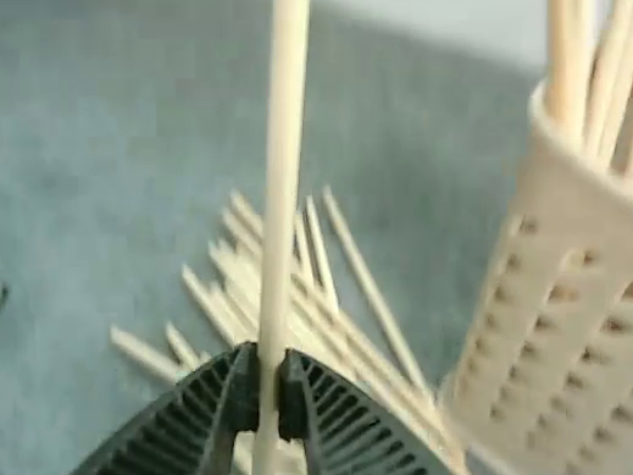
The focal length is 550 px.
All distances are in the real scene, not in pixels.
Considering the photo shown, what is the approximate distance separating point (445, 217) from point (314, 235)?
8.2 cm

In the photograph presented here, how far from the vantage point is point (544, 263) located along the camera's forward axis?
0.501 ft

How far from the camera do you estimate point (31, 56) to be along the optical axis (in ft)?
1.460

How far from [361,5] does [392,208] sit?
0.239 meters

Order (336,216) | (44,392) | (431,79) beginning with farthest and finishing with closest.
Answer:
(431,79) → (336,216) → (44,392)

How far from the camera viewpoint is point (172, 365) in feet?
0.864

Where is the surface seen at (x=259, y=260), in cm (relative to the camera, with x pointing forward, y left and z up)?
(30.5, 3.2, -1.3)

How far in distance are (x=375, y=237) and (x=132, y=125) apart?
0.193 meters

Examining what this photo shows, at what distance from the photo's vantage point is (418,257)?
314mm

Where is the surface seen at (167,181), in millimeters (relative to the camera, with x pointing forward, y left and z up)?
(350, 95, 36)

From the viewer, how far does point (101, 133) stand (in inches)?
15.02

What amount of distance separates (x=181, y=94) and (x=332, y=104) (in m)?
0.113

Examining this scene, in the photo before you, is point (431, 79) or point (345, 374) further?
point (431, 79)

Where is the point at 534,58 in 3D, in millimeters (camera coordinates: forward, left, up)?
(438, -170, 140)

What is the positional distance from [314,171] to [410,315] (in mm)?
122

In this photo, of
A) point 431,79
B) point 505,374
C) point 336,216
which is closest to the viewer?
point 505,374

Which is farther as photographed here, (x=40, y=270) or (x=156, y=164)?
(x=156, y=164)

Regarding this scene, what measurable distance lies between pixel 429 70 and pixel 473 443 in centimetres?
30.3

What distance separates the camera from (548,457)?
0.206 metres

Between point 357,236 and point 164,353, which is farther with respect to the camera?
point 357,236

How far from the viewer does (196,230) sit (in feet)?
1.062

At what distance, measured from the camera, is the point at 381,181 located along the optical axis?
356 mm

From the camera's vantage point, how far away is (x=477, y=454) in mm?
236
